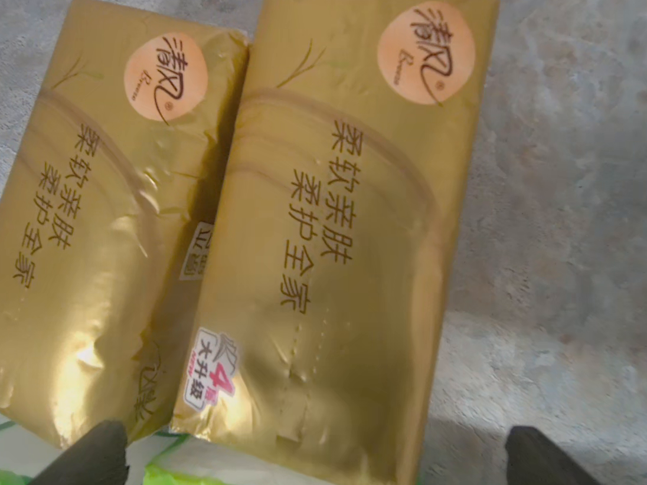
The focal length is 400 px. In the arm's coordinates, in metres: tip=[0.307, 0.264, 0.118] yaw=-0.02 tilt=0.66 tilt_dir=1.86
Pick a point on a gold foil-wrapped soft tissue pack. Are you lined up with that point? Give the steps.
Gold foil-wrapped soft tissue pack: pixel (320, 308)
Where the gripper would land if it went straight down: (335, 406)
Gap right in the picture ≈ -0.004 m
Gap up in the picture ≈ 0.028 m
Picture right, in the arm's axes = (cos(yaw), sin(yaw)) = (cos(-0.02), sin(-0.02)) = (1.000, -0.020)
Picture up, in the arm's axes = (-sin(yaw), cos(yaw)) = (0.020, 1.000)
Move = gap right × picture right + gap up × picture up = -0.004 × (1.000, -0.020) + 0.028 × (0.020, 1.000) = (-0.003, 0.028) m
Goal = tip + move = (0.307, 0.264) + (-0.003, 0.028) = (0.304, 0.292) m
Distance to move = √((-0.003)² + 0.028²) = 0.028 m
Lined up (within 0.02 m)? 0.028 ≥ 0.02, so no
